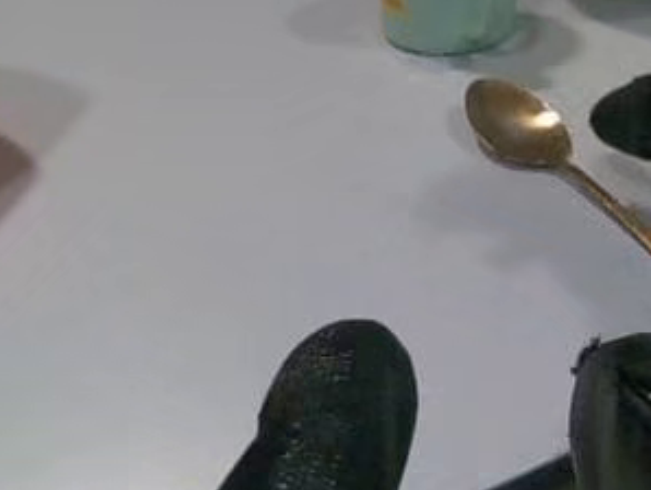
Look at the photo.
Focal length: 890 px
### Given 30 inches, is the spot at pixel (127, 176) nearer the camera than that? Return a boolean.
true

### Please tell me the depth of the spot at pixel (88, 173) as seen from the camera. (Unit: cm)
~40.5 centimeters

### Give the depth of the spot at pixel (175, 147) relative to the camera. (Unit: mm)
~418 millimeters

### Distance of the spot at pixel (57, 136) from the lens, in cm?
~43.6 centimeters

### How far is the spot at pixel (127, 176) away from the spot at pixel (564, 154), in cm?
~18.9 centimeters

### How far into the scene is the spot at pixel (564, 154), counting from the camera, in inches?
~14.7 inches

